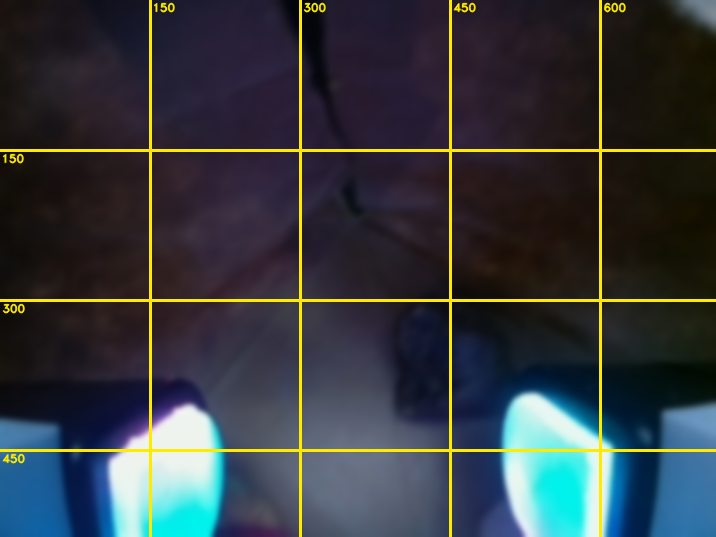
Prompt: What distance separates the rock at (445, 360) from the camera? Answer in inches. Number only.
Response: 3.9

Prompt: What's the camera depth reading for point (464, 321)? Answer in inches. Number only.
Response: 3.9

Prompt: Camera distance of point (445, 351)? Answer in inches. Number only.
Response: 3.9

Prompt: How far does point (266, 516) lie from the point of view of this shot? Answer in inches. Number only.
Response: 3.3

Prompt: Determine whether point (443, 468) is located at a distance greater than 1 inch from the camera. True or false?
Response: True.

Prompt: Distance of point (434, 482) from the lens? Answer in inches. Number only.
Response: 3.4

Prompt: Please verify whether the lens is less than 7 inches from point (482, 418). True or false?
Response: True.

